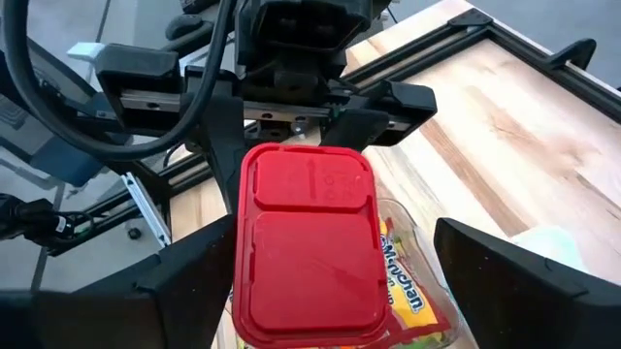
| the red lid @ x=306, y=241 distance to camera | 3.8 inches |
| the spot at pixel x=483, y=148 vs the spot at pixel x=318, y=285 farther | The spot at pixel x=483, y=148 |
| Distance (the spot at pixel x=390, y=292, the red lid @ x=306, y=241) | 10.6 inches |
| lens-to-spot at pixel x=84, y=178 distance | 58.8 inches |
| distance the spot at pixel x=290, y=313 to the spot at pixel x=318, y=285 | 0.4 inches |
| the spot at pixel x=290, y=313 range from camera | 3.4 inches |
